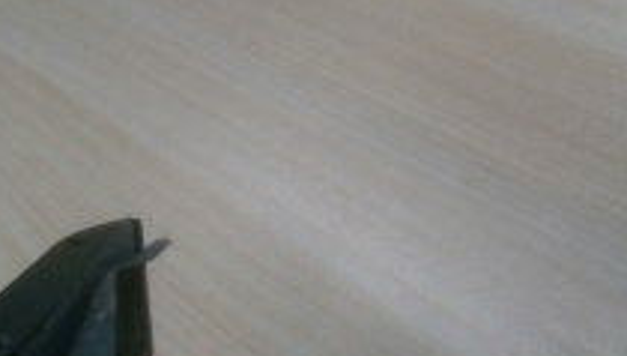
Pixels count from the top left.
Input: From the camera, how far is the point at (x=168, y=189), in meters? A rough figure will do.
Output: Roughly 0.16 metres from the viewpoint.
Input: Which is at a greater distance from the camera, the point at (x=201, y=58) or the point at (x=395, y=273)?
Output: I think the point at (x=201, y=58).
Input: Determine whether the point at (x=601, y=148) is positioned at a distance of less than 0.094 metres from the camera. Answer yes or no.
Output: No
